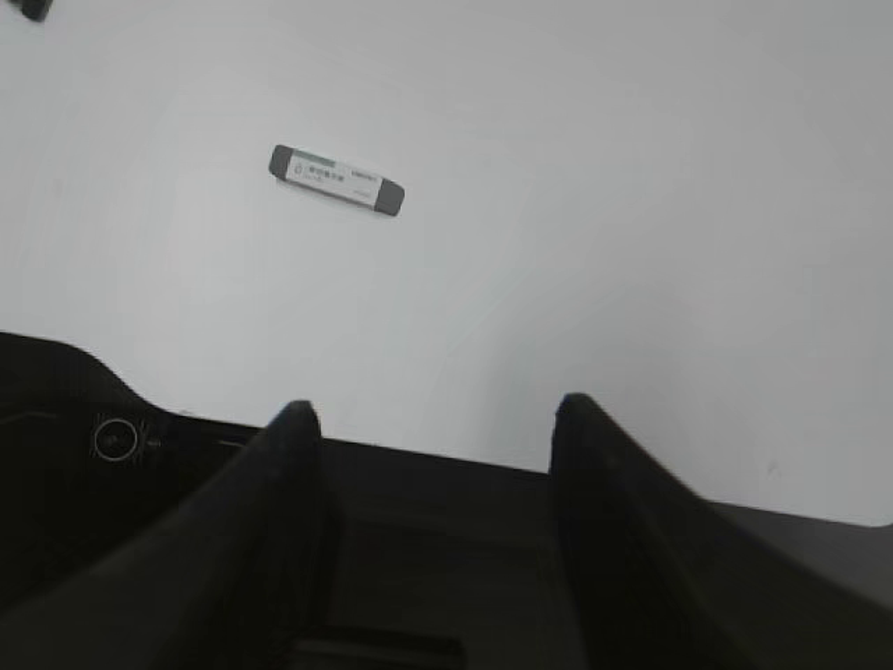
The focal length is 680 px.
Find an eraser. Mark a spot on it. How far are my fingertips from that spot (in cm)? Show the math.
Where the fingertips would meet: pixel (442, 452), depth: about 12.1 cm
Eraser: pixel (338, 180), depth: about 32.0 cm
Ahead = object depth - fingertip depth = 32.0 - 12.1 = 19.9 cm
Right of the fingertips: about -5.1 cm
Down from the fingertips: about -8.5 cm
Total distance = sqrt(ahead^2 + right^2 + down^2) = sqrt(19.9^2 + (-5.1)^2 + (-8.5)^2) = 22.2 cm
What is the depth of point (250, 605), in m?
0.078
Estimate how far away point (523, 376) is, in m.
0.331
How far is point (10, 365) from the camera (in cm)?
30.7
